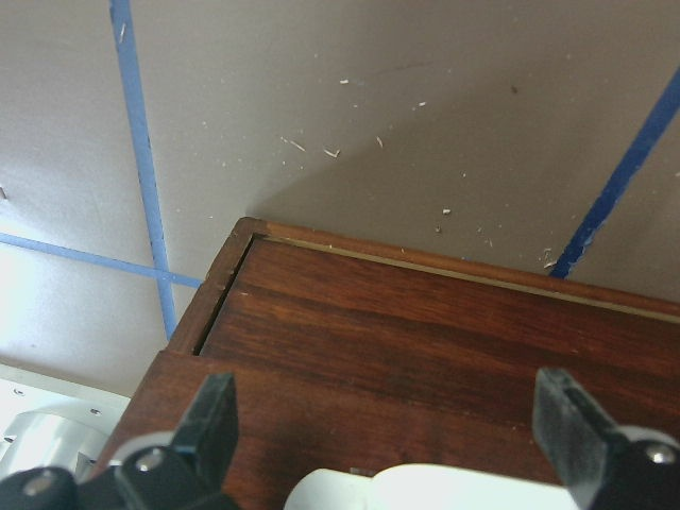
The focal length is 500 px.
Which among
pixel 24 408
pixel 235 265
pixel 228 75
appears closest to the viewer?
pixel 228 75

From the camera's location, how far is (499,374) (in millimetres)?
226

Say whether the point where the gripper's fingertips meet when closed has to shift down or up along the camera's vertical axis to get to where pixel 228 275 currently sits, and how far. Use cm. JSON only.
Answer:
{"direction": "up", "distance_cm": 2.8}

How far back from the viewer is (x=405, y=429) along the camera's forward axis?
0.661 feet

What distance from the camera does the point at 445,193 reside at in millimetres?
254

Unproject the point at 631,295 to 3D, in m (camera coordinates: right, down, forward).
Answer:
(0.154, 0.023, 0.269)

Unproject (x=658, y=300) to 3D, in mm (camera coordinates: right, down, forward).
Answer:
(169, 25, 270)

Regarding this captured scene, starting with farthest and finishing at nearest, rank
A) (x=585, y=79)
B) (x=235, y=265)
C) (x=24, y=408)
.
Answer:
(x=24, y=408)
(x=235, y=265)
(x=585, y=79)

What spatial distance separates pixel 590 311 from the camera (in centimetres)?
26.1

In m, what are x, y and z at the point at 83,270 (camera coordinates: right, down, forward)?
(-0.188, 0.012, 0.351)

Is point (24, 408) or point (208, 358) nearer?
point (208, 358)

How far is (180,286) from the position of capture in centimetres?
34.3

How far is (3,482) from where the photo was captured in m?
0.09

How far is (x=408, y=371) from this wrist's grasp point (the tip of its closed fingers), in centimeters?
6.5

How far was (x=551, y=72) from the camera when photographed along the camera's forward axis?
0.20 m

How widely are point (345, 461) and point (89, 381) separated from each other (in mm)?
362

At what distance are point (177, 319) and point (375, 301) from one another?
0.19 m

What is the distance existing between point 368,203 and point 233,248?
0.249ft

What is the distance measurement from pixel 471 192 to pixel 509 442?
11.8cm

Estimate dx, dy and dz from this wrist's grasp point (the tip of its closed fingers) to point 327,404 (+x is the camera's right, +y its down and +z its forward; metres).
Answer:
(-0.020, 0.021, 0.039)

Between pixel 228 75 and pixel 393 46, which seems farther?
pixel 228 75

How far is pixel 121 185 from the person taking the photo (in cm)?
29.1

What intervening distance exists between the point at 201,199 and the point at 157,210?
3.3cm

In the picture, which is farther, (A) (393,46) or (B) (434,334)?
(B) (434,334)

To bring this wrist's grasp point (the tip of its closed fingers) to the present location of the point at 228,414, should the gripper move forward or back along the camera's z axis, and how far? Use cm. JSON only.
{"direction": "back", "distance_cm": 2.1}

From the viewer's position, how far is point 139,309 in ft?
1.22

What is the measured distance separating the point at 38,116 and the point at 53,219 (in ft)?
0.26
